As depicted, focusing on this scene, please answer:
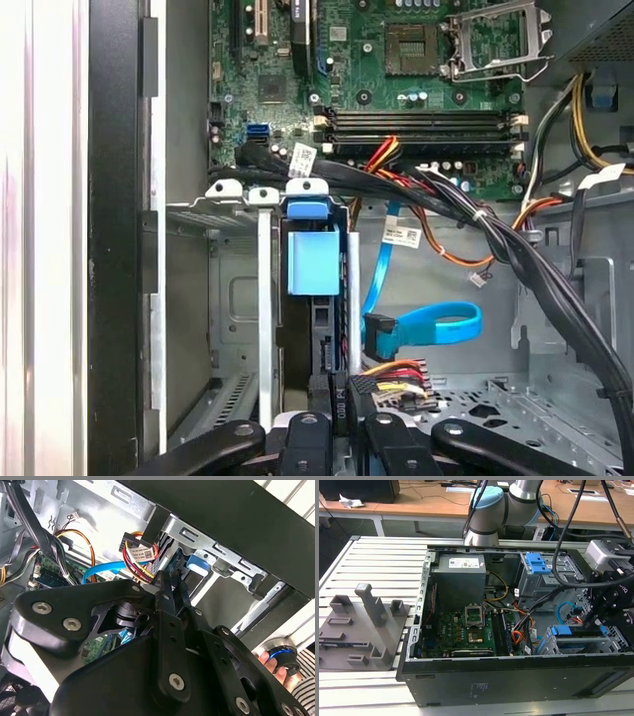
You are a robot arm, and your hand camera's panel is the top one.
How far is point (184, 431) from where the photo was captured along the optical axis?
0.704ft

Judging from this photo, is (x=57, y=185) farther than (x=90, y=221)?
Yes

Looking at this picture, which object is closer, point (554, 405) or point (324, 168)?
point (324, 168)

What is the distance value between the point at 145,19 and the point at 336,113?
0.17 metres

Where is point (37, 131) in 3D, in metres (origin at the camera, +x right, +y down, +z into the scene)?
(-0.230, -0.091, 0.323)

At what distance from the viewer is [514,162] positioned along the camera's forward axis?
0.31m

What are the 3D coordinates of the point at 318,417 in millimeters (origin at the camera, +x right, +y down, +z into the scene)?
(1, 51, 114)

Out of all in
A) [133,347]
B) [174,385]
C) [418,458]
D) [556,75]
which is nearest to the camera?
[418,458]

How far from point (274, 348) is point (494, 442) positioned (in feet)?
0.30

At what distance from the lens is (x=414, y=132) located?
298 millimetres

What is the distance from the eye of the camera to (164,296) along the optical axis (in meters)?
0.15

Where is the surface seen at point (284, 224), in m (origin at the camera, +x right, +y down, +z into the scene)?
(-0.013, -0.007, 0.167)

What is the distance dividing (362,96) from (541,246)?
0.563 ft

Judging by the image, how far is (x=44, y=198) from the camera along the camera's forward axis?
321 millimetres

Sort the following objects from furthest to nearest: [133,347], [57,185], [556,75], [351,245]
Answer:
[57,185] > [556,75] > [351,245] > [133,347]

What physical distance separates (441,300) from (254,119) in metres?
0.21

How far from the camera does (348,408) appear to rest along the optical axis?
0.14m

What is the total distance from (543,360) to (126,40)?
324 millimetres

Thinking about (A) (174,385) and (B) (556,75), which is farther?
(B) (556,75)

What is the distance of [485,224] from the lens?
0.23 meters

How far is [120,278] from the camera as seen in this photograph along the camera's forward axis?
145 mm

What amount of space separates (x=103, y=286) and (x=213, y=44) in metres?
0.24

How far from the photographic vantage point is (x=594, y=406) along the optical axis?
0.24 metres
